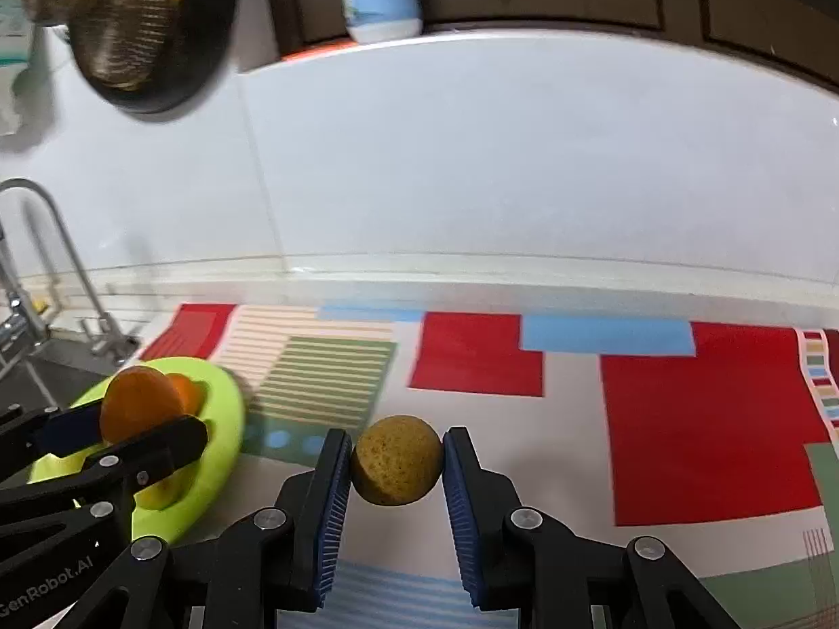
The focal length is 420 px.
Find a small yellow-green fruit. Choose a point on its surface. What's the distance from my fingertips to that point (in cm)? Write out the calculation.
Where the fingertips would meet: pixel (399, 442), depth ≈ 12.9 cm
Small yellow-green fruit: pixel (399, 452), depth ≈ 10.8 cm
Forward = object depth − fingertip depth = 10.8 − 12.9 = -2.1 cm
Right of the fingertips ≈ 0.0 cm
Down from the fingertips ≈ -0.3 cm
Distance = √(forward² + right² + down²) = √((-2.1)² + 0.0² + (-0.3)²) = 2.1 cm
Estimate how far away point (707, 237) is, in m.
0.28
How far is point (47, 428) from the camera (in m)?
0.12
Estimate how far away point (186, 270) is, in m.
0.45
